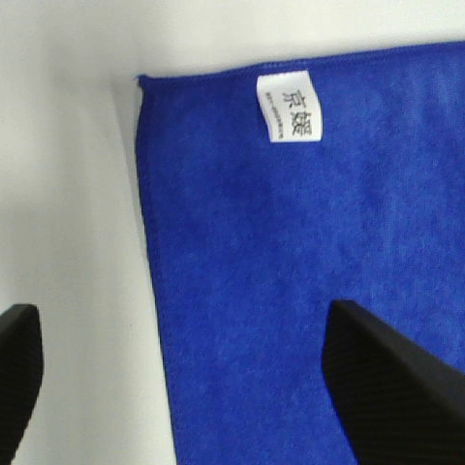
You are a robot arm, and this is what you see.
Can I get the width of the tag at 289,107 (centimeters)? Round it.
About 3 centimeters across.
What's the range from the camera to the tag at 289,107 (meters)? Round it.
That's 0.21 meters.
